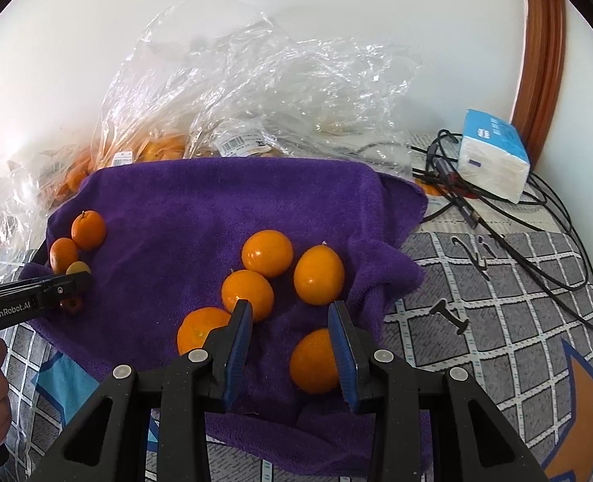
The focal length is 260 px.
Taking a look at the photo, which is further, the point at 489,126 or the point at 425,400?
the point at 489,126

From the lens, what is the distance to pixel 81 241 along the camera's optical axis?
18.4cm

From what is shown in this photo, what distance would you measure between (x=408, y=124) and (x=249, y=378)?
1.236 ft

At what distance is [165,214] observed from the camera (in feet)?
0.74

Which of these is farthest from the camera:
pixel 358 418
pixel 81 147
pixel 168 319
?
pixel 81 147

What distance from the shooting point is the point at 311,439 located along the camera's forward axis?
84 mm

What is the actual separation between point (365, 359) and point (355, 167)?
16.3 centimetres

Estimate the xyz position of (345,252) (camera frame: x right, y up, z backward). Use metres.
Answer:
(0.035, -0.008, -0.182)

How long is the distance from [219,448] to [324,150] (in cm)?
25.5

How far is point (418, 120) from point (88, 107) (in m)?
0.56

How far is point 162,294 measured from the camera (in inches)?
6.61

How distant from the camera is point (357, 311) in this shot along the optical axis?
5.27 inches

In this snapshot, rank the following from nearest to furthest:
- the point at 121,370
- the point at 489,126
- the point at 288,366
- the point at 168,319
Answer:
the point at 121,370, the point at 288,366, the point at 168,319, the point at 489,126

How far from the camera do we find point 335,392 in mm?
116

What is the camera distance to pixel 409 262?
0.13 meters

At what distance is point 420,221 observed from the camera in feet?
0.66

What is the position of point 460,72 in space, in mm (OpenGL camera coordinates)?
(246, 252, -263)

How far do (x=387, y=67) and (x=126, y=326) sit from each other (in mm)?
346

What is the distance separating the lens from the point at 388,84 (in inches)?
9.16

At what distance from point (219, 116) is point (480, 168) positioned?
0.998 ft

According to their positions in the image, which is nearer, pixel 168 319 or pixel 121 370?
pixel 121 370

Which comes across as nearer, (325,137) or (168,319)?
(168,319)

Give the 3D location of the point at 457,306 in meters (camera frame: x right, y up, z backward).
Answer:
(0.109, -0.043, -0.144)
